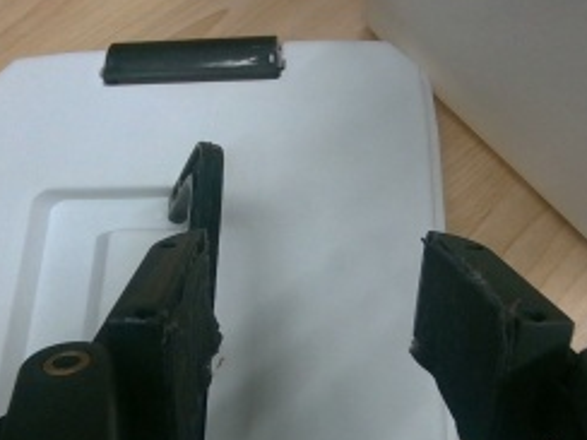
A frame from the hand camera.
- Where in the image can you see a black latch?
- (193, 61)
- Any lid in view?
- yes
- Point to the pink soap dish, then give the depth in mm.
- I can't tell, because I don't see any pink soap dish.
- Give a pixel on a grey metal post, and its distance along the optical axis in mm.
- There isn't a grey metal post in this view.
